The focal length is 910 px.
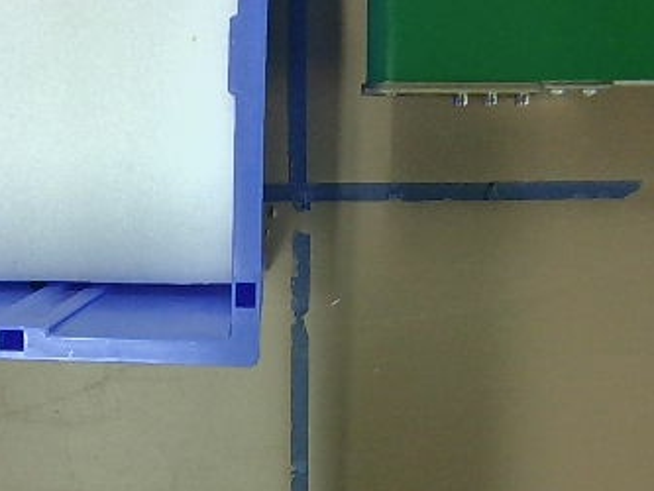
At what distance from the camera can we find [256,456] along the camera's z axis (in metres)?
0.51

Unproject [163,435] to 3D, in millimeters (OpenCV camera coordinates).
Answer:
(-92, 107, 505)

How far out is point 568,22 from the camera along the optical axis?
1.396 feet

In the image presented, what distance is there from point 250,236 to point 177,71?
0.413 ft

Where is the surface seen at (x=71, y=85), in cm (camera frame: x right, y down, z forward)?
(-13.0, -8.1, 45.6)

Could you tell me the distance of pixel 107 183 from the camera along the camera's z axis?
45.9 cm

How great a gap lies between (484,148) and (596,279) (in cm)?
9.5

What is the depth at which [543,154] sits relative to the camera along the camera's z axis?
50.0 centimetres

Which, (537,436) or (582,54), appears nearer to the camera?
(582,54)

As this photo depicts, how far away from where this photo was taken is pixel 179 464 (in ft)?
1.66

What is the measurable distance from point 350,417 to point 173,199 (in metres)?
0.16

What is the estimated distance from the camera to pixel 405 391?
508mm

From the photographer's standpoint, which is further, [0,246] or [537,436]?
[537,436]

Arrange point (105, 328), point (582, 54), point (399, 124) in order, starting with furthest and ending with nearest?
point (399, 124) → point (582, 54) → point (105, 328)

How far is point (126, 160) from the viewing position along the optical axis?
45.9 cm

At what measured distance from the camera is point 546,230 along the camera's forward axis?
0.50m

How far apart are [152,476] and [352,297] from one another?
0.501 ft

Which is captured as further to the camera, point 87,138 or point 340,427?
point 340,427

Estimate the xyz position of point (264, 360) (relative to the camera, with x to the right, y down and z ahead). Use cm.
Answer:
(-3.5, 6.4, 50.4)

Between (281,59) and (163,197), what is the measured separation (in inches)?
3.92

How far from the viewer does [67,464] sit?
1.654 feet

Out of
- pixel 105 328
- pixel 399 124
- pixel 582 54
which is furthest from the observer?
pixel 399 124

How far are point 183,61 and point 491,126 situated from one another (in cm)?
16.8
